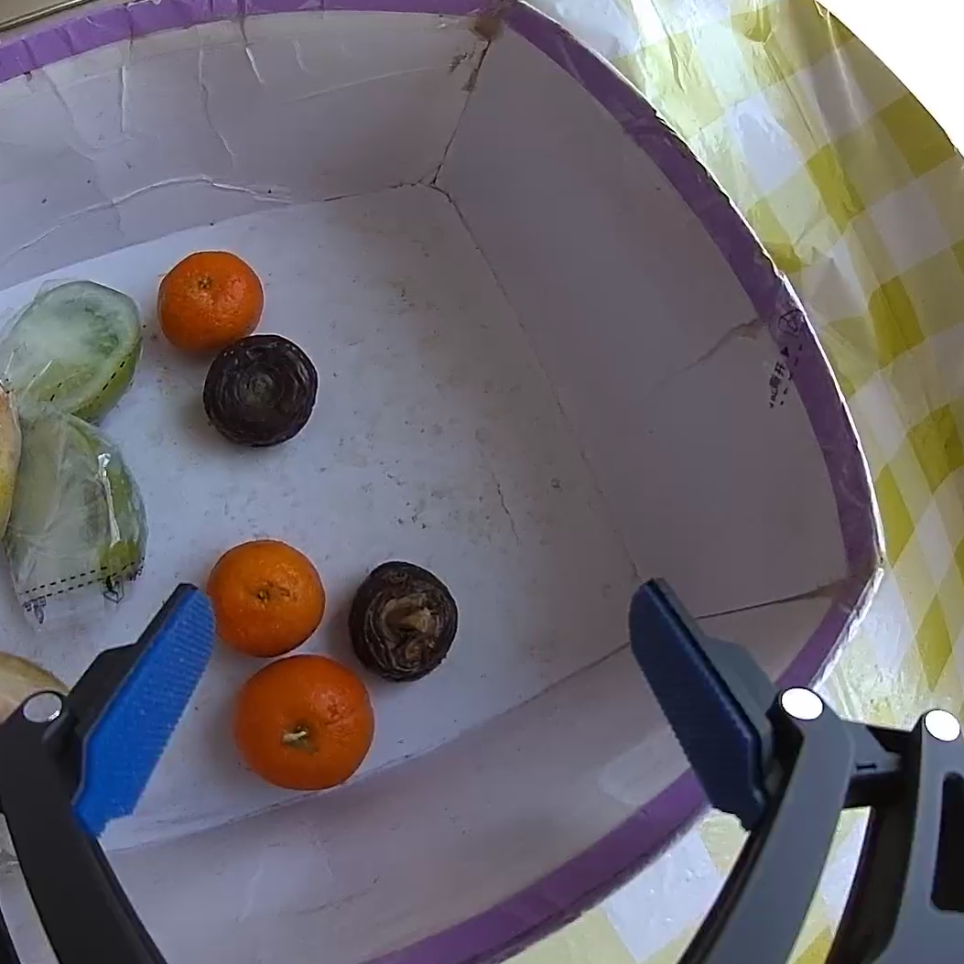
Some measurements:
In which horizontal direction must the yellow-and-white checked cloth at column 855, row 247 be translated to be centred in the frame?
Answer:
left
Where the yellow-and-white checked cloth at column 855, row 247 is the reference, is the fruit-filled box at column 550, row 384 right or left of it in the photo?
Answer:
left
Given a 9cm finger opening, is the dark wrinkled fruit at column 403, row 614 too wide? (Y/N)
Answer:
N
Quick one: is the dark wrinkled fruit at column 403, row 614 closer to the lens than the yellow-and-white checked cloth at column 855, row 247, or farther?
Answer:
closer
